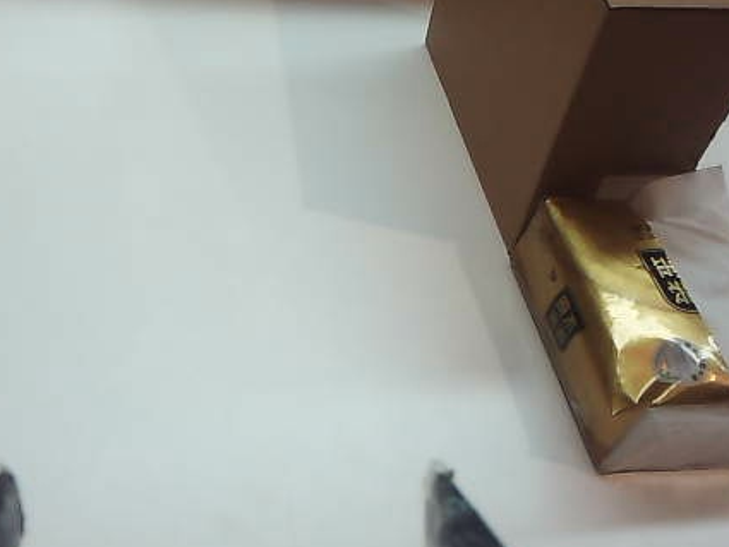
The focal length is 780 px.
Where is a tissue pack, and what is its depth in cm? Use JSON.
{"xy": [657, 402], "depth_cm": 34.9}
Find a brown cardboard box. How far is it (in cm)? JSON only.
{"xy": [597, 33], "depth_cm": 37.3}
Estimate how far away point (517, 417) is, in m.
0.400
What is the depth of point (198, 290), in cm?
43.5
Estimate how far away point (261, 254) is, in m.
0.460
